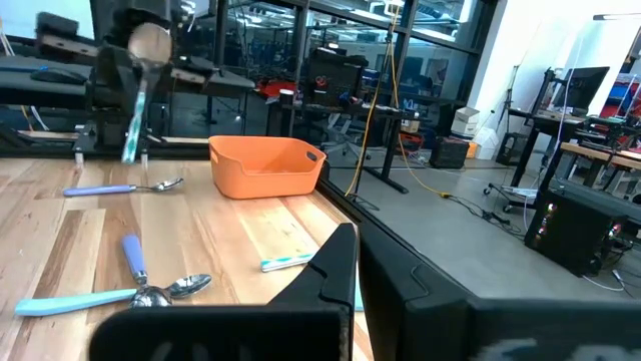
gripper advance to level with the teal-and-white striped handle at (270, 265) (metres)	0.24
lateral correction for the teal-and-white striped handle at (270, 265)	left
